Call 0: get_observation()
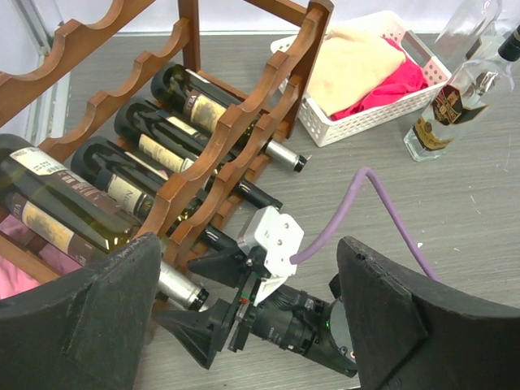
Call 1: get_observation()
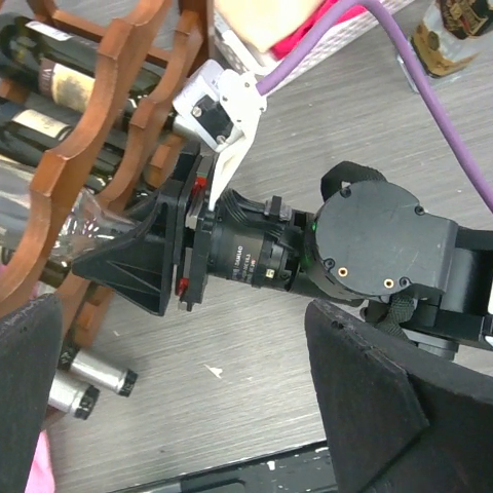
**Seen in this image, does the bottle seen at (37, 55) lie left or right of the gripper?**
Left

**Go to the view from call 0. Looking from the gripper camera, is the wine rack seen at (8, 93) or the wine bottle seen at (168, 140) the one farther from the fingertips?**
The wine bottle

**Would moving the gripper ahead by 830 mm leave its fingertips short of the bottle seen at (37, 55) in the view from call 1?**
No

